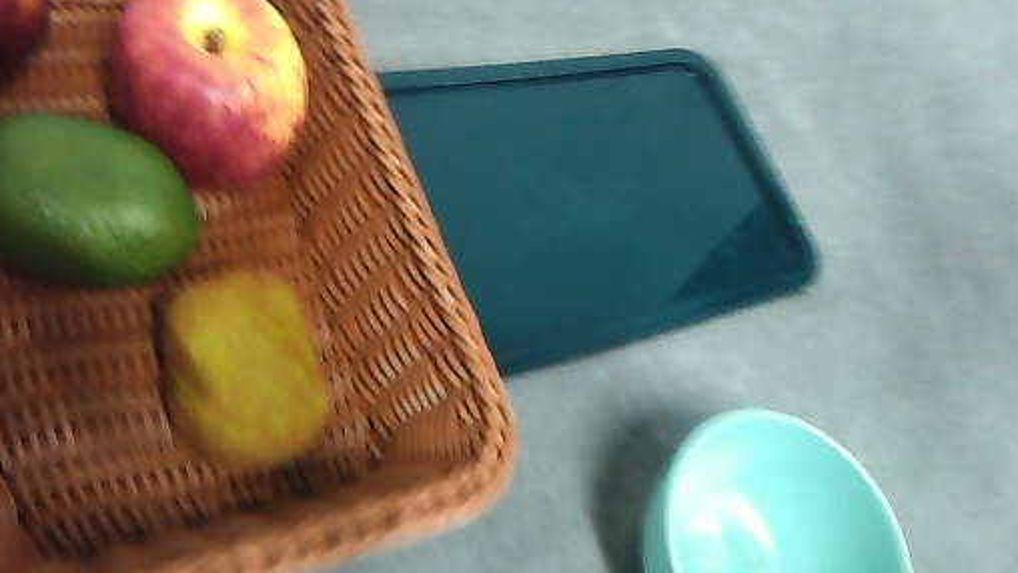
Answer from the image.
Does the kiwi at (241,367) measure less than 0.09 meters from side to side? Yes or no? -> Yes.
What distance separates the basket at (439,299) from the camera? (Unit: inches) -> About 13.5 inches.
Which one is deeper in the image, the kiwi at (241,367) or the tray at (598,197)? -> The tray.
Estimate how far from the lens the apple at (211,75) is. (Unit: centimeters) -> About 32.4 centimeters.
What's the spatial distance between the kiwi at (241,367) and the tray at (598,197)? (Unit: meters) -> About 0.236 meters.
